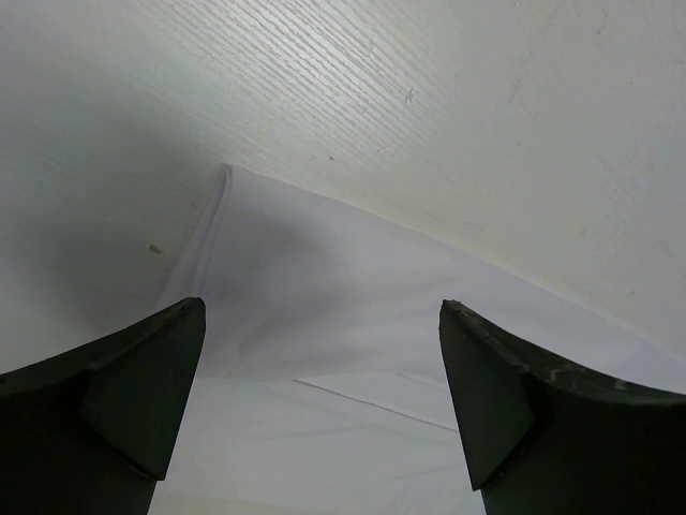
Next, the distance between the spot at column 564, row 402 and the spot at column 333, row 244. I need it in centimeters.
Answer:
18.0 centimeters
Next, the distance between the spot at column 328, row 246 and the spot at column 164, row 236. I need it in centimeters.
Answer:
8.7 centimeters
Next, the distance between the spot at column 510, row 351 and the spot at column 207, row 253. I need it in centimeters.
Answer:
16.7 centimeters
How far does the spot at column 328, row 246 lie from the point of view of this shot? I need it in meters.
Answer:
0.239 meters
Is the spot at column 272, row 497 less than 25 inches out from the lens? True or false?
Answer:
True
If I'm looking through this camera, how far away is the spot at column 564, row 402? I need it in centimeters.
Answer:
6.7 centimeters
